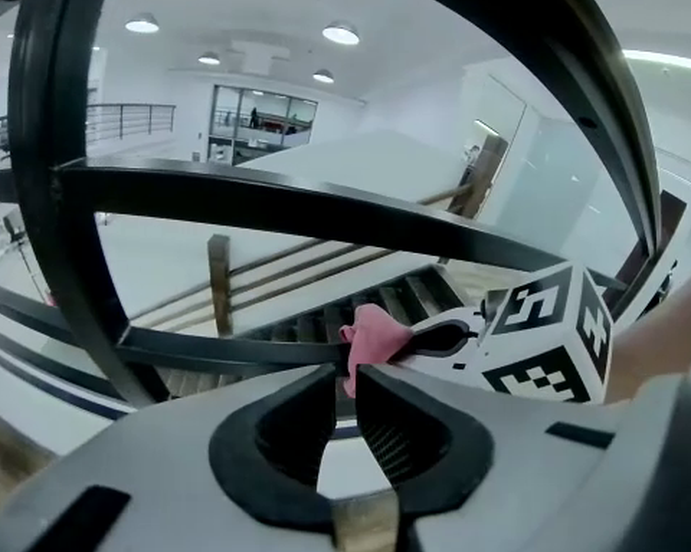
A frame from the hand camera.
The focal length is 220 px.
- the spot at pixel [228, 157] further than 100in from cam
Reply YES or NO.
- YES
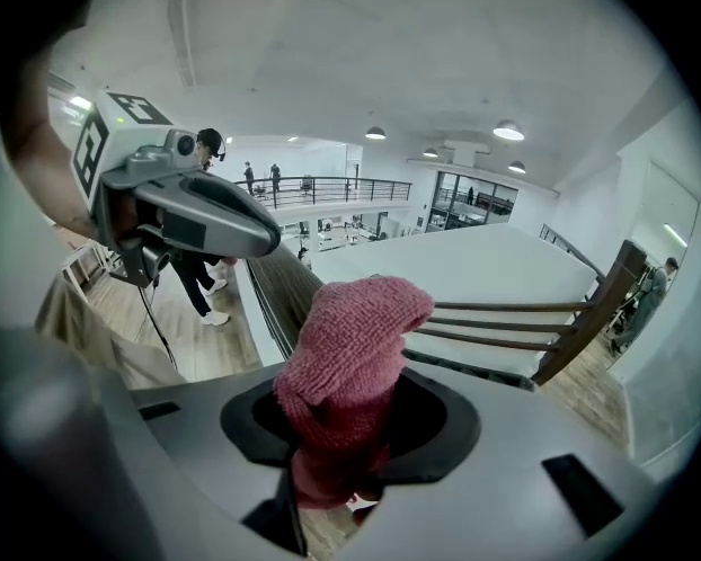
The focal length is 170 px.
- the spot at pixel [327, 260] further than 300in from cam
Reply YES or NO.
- NO
